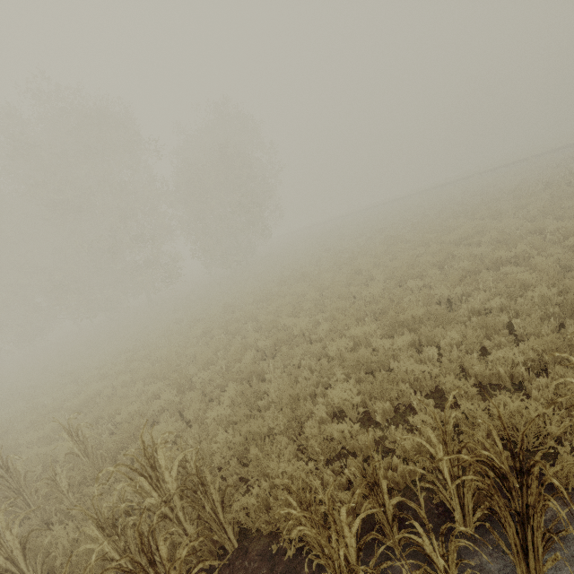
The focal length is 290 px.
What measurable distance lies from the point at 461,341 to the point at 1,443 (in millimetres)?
13524

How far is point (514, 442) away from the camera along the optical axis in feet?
12.8

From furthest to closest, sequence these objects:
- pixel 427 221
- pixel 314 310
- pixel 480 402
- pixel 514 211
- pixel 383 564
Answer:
pixel 427 221 > pixel 514 211 > pixel 314 310 > pixel 480 402 > pixel 383 564

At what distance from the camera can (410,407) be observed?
511 cm

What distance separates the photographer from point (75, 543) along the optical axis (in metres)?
4.46

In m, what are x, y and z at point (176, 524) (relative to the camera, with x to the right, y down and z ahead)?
(-1.45, 3.10, 3.75)

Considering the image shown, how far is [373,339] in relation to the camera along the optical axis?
6.63 metres

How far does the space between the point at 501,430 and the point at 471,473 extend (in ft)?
5.67

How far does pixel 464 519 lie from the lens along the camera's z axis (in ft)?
10.3

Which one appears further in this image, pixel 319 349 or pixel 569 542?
pixel 319 349

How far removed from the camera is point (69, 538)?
171 inches

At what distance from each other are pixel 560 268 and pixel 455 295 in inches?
94.3

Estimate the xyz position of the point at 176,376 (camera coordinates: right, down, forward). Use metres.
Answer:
(-3.25, 2.62, 8.42)

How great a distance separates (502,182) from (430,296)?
19950mm

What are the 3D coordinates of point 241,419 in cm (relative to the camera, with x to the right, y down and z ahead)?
(-93, 271, 588)

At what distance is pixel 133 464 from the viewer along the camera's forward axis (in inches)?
248

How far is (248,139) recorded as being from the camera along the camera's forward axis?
32.1 m

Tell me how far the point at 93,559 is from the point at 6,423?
1130cm

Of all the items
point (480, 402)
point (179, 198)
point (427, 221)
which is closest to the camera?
point (480, 402)

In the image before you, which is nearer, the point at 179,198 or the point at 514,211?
the point at 514,211

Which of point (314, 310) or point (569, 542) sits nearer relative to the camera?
point (569, 542)
